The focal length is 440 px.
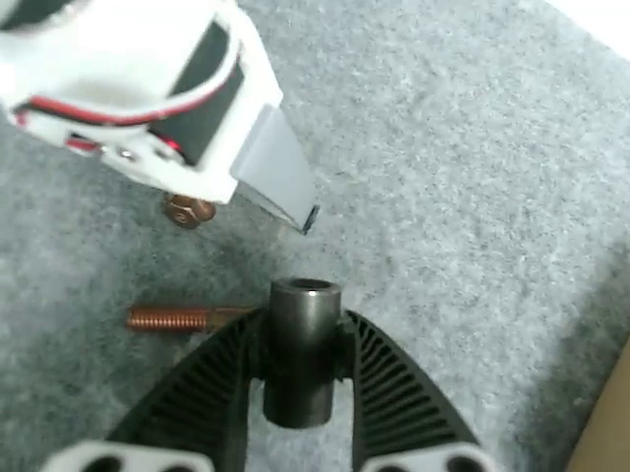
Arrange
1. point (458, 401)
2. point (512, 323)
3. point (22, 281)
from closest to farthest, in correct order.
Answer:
point (22, 281) → point (458, 401) → point (512, 323)

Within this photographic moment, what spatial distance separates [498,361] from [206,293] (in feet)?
0.407

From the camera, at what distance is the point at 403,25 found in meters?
0.285

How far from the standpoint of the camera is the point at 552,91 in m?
0.296

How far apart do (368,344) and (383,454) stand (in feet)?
0.116

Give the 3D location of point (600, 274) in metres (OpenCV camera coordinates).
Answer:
(0.142, 0.020, 0.230)

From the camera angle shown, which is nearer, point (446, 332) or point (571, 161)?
point (446, 332)

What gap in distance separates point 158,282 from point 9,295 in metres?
0.047

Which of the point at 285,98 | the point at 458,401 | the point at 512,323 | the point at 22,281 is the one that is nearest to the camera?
the point at 22,281

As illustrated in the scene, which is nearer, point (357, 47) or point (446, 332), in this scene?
point (446, 332)

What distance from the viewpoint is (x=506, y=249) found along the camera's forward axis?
21.9cm

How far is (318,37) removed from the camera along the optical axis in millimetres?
256

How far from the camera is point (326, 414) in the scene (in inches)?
4.73

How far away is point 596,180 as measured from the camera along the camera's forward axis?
265 mm

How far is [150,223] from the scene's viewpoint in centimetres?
17.4

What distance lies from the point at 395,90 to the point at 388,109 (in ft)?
0.055

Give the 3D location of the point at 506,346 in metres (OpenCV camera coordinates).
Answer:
(0.078, 0.048, 0.193)

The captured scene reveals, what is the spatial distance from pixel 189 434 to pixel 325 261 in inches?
4.46

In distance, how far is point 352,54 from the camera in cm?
25.7

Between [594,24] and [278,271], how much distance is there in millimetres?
334

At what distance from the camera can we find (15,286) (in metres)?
0.150

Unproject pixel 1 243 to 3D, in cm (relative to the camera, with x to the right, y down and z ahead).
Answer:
(-11.4, 0.2, 15.5)

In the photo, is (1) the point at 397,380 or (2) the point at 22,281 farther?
(2) the point at 22,281
